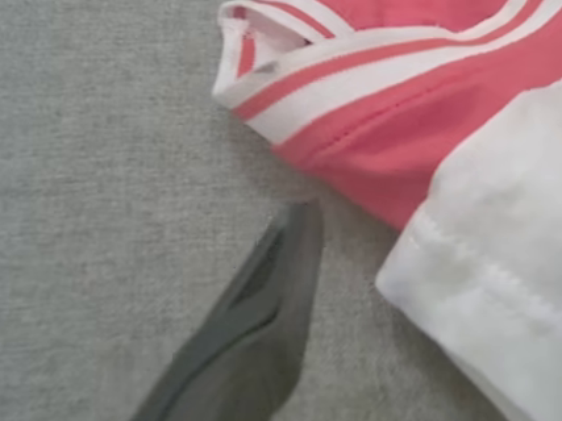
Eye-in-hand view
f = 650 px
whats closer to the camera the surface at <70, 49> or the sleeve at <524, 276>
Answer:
The sleeve at <524, 276>
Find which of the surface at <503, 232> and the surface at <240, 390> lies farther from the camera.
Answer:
The surface at <503, 232>
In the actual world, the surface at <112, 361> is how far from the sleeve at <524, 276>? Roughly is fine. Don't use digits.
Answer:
Seventy-five millimetres
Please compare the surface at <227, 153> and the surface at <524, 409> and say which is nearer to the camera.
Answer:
The surface at <524, 409>
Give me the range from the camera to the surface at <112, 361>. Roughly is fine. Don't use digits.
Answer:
One hundred twenty-eight millimetres
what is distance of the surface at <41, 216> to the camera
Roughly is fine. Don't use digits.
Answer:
One hundred forty-six millimetres
